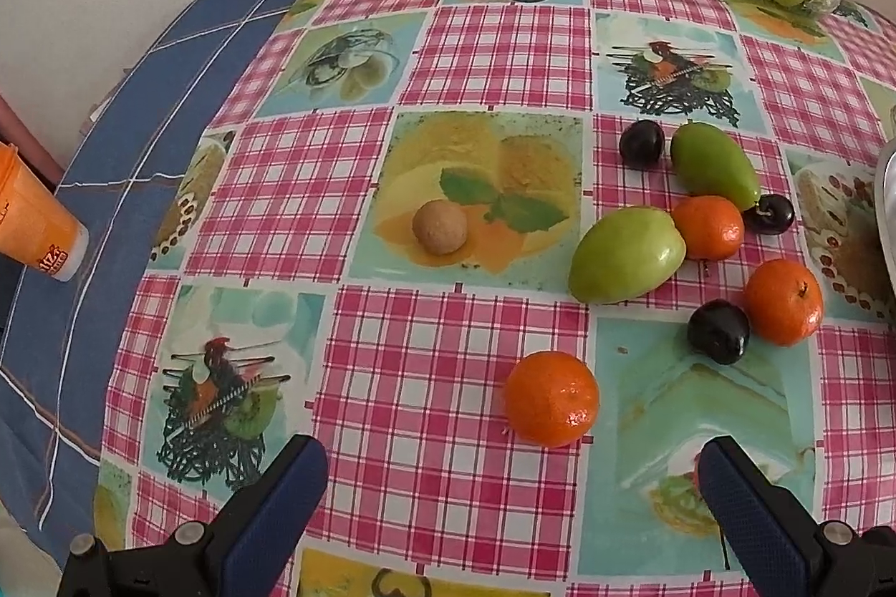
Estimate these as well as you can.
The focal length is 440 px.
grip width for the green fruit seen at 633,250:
35mm
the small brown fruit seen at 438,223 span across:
25mm
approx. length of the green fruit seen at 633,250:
52mm
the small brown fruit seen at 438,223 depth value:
196mm
